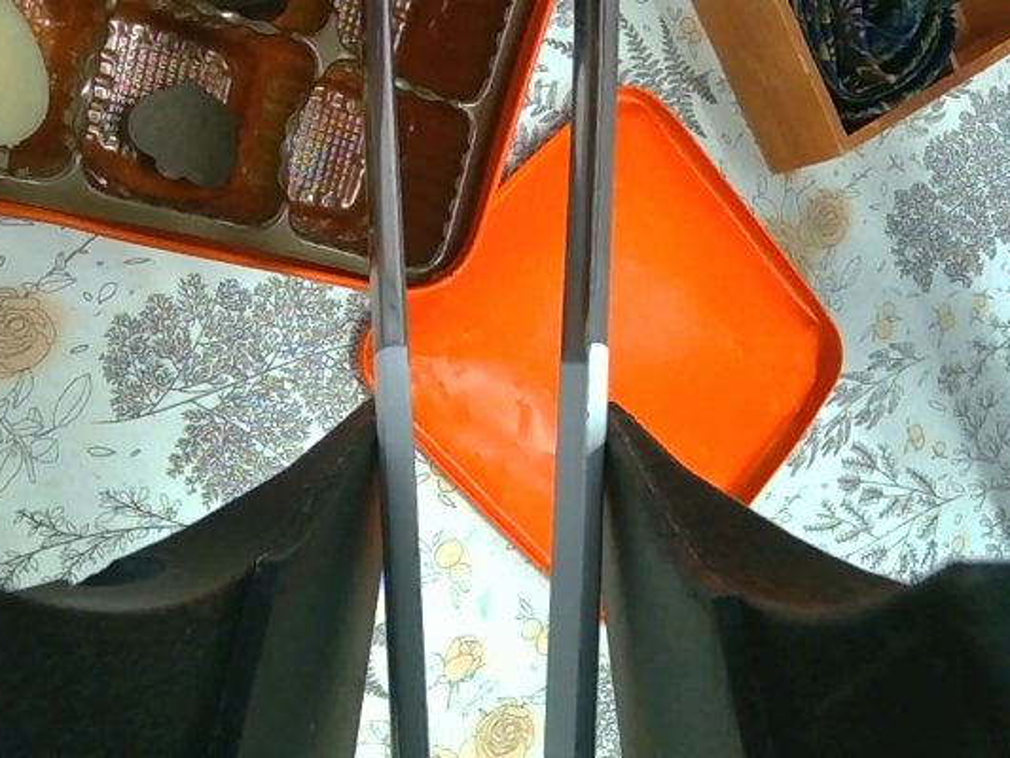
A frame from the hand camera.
More than 2.2 inches wide: is that true of the dark heart? (yes/no) No.
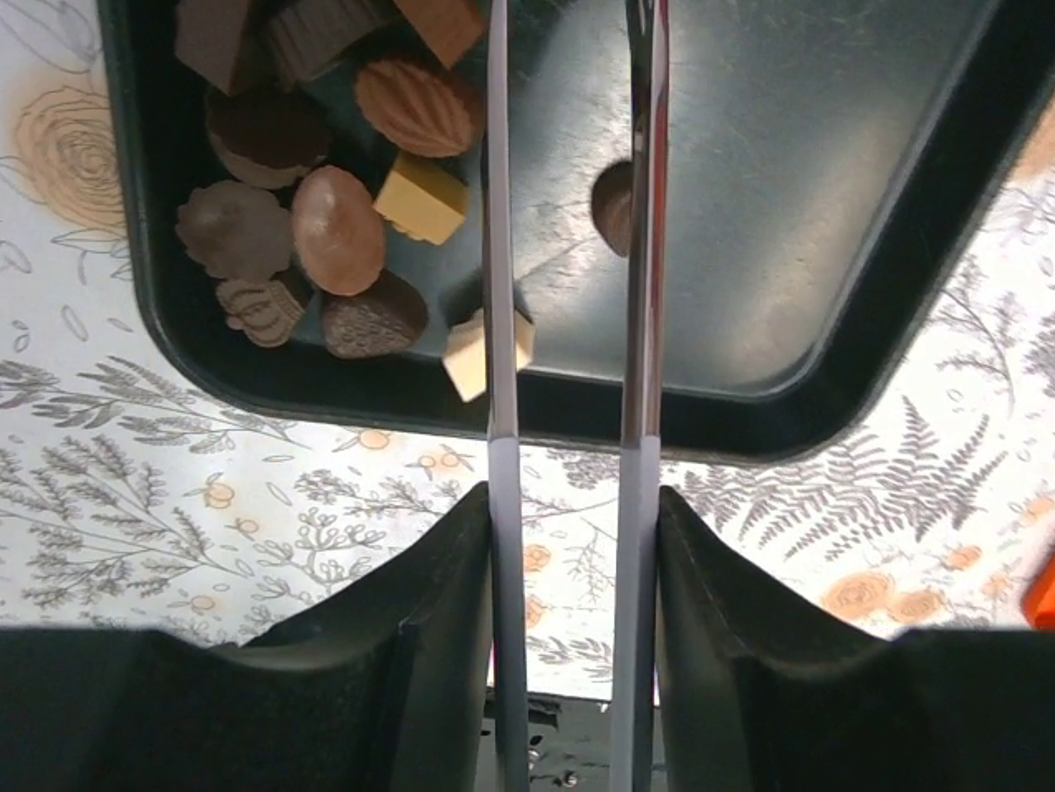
More than 0.5 inches wide: is that true of the chocolate? (yes/no) Yes.
